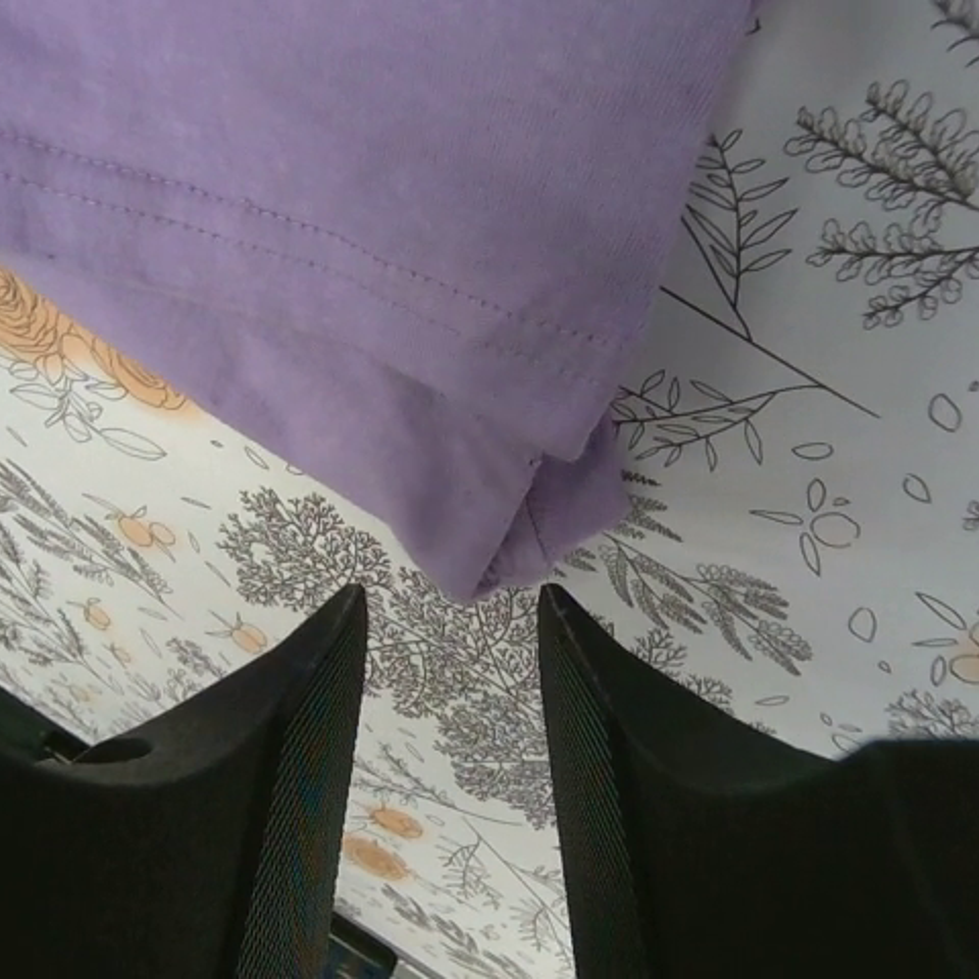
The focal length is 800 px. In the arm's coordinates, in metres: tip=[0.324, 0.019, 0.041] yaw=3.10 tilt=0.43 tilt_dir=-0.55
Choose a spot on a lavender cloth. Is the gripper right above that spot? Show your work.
Lavender cloth: at (372, 223)
Going straight down, the gripper lands at: (474, 558)
Gap right in the picture ~ -0.020 m
Gap up in the picture ~ 0.062 m
Picture right, in the arm's axes = (cos(yaw), sin(yaw)) = (cos(3.10), sin(3.10)) = (-0.999, 0.042)
Picture up, in the arm's axes = (-sin(yaw), cos(yaw)) = (-0.042, -0.999)
Move = gap right * picture right + gap up * picture up = -0.020 * (-0.999, 0.042) + 0.062 * (-0.042, -0.999) = (0.017, -0.063) m
New position = tip + move = (0.324, 0.019) + (0.017, -0.063) = (0.341, -0.044) m
Length of the move = sqrt(0.017**2 + (-0.063)**2) = 0.065 m
Lined up (within 0.02 m)? 0.065 >= 0.02, so no
